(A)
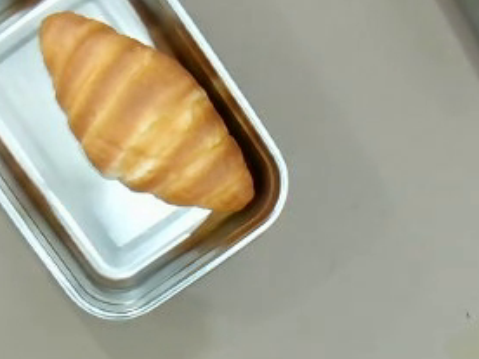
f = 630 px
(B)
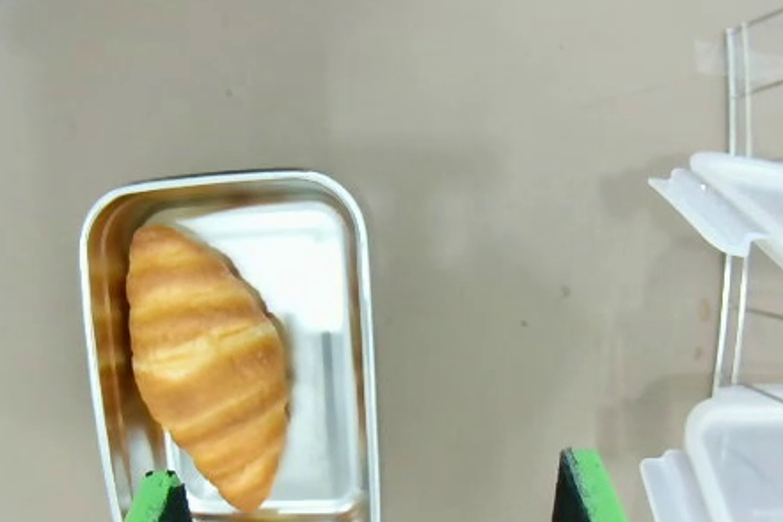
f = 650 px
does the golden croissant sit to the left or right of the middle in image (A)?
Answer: Left
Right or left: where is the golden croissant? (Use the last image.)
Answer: Left
